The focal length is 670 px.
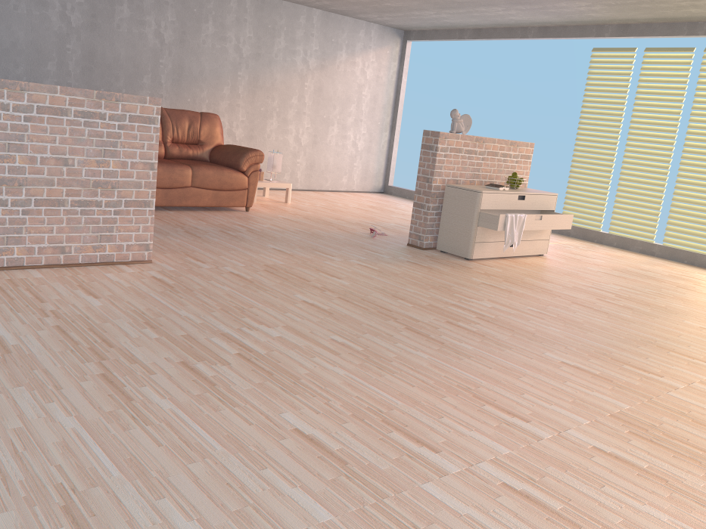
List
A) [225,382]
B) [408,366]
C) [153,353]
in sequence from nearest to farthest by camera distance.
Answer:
[225,382] → [153,353] → [408,366]

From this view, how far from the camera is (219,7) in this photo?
26.6 feet

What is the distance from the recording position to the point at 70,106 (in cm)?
383

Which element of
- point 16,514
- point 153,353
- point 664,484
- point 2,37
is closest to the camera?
point 16,514

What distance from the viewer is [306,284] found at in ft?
14.1

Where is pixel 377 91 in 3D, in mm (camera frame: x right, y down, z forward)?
(374, -2590, 10023)

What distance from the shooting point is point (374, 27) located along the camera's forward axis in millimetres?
9692

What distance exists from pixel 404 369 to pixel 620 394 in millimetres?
981

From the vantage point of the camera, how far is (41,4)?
6.86 meters

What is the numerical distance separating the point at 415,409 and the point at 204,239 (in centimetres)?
315

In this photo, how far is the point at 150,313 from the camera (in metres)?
3.36

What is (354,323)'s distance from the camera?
3617mm

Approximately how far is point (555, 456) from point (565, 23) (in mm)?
6754

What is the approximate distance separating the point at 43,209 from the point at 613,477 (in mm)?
3273

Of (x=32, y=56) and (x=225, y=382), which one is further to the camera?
(x=32, y=56)

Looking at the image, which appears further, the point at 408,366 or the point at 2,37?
the point at 2,37

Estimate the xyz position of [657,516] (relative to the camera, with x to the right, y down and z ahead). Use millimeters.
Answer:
(922, 765, 2048)

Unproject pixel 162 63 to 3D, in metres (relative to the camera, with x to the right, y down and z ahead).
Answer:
(-2.23, -2.36, 7.81)

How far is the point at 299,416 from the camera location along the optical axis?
2.43 meters

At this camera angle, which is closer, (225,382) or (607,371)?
(225,382)

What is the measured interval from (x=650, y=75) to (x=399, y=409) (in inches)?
245

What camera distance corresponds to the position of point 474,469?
219cm

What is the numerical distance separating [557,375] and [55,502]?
89.0 inches
